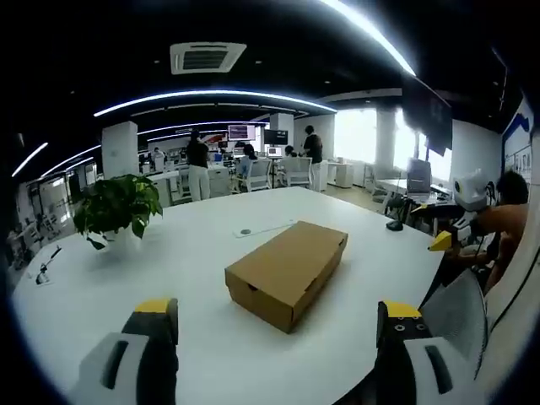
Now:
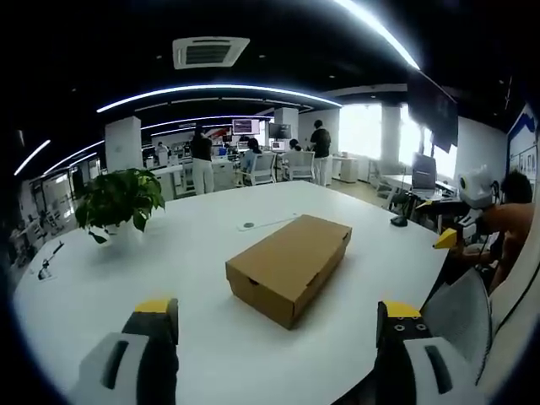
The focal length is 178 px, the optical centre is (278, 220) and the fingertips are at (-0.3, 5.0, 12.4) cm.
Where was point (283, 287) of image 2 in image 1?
[282, 293]
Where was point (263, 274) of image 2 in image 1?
[261, 280]
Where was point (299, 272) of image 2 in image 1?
[297, 277]
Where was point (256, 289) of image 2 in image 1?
[254, 295]
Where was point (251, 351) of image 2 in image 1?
[250, 354]
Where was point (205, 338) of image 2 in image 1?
[205, 342]
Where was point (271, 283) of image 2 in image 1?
[269, 289]
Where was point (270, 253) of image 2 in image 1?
[268, 259]
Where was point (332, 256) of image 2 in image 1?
[329, 262]
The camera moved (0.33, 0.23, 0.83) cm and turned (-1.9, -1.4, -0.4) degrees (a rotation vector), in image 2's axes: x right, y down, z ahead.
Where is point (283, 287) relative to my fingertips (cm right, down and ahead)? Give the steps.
Match in image 1: (282, 293)
Lens distortion: small
Corrected for the turn = (282, 293) rotated by (1.9, 1.4, 0.4) degrees = (286, 286)
Shift in x = 286 − 283 = 3 px, too small to triangulate
Estimated depth ≈ 26.7 cm
Right of the camera ≈ 0.9 cm
Down from the camera ≈ 10.7 cm
Offset = (right, down, depth) − fingertips = (0.9, 10.7, 26.7) − (-0.3, 5.0, 12.4) = (1.2, 5.7, 14.3) cm
Between the fingers? no
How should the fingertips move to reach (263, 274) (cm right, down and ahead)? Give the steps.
Match in image 1: (261, 280)
Lens distortion: small
Corrected for the turn = (261, 280) rotated by (1.9, 1.4, 0.4) degrees = (265, 273)
Shift in x = 265 − 263 = 2 px, too small to triangulate
Estimated depth ≈ 29.5 cm
Right of the camera ≈ -2.5 cm
Down from the camera ≈ 9.3 cm
Offset = (right, down, depth) − fingertips = (-2.5, 9.3, 29.5) − (-0.3, 5.0, 12.4) = (-2.2, 4.3, 17.1) cm
Between the fingers? no
